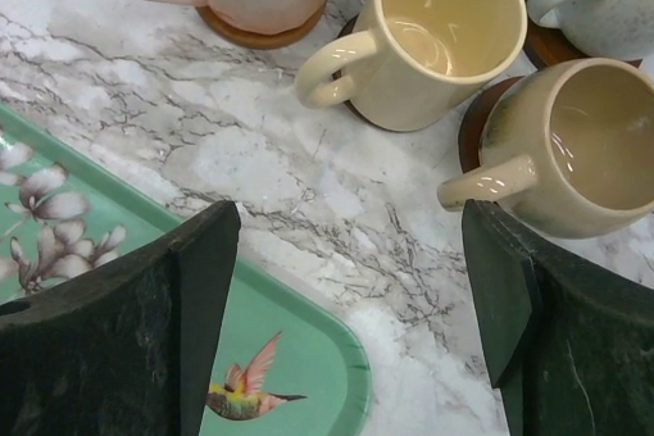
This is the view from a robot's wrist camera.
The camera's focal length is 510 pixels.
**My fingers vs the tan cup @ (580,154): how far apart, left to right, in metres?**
0.144 m right, more or less.

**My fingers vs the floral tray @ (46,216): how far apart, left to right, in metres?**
0.171 m left, more or less.

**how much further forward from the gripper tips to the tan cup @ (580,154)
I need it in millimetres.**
About 123 mm.

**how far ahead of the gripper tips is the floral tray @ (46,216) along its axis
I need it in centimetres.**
Around 6.8 cm to go.

